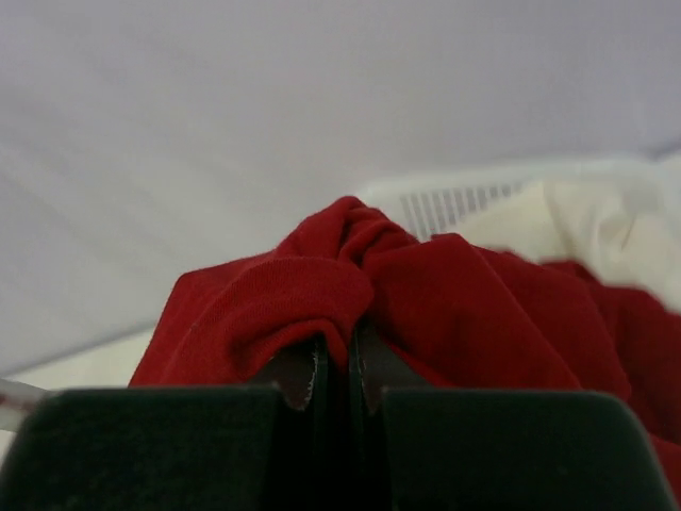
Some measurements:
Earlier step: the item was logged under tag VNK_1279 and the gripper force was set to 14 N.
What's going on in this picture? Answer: A dark two-fingered gripper is at a bunched-up red cloth, with a blurry white slotted container and some cream fabric behind it.
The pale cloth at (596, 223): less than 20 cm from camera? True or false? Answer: False.
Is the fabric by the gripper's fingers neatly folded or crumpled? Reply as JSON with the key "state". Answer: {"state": "crumpled"}
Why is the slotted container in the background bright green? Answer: The slotted container is actually white, not green.
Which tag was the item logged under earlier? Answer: VNK_1279
